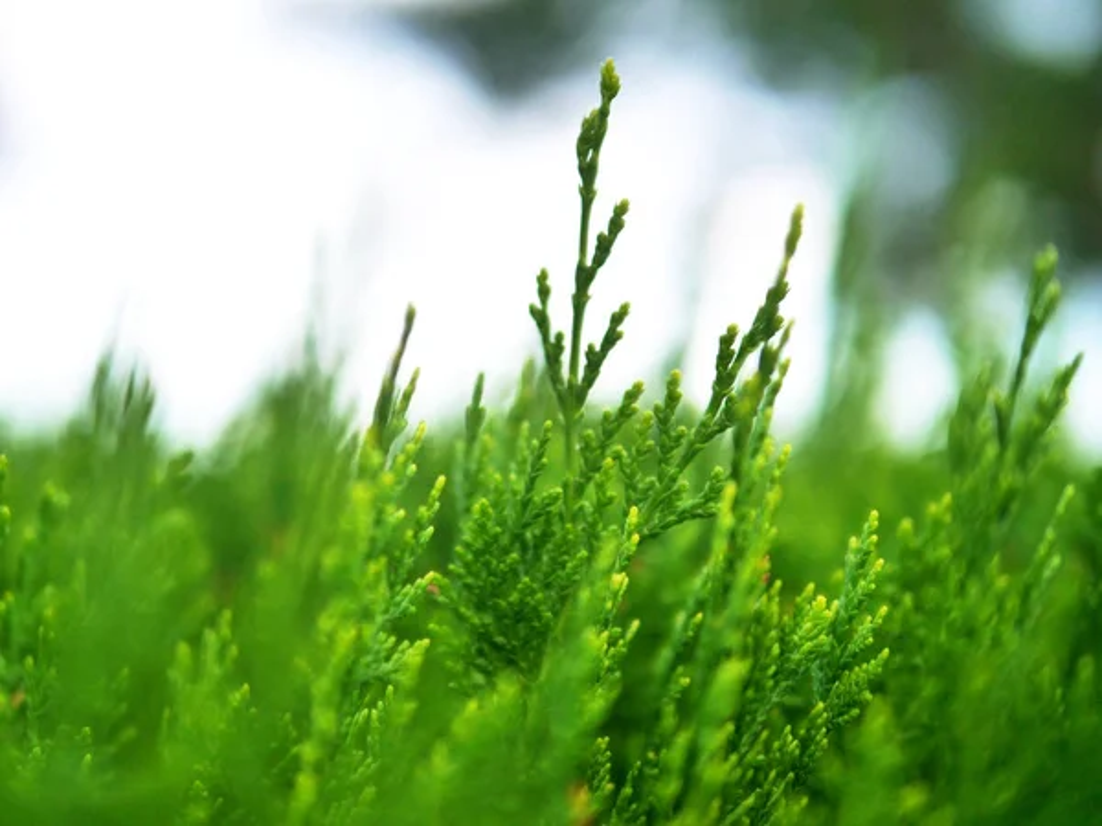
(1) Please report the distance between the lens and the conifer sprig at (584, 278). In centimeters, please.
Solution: ~22.6 cm
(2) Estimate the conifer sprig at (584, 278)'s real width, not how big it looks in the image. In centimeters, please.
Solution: ~1.4 cm
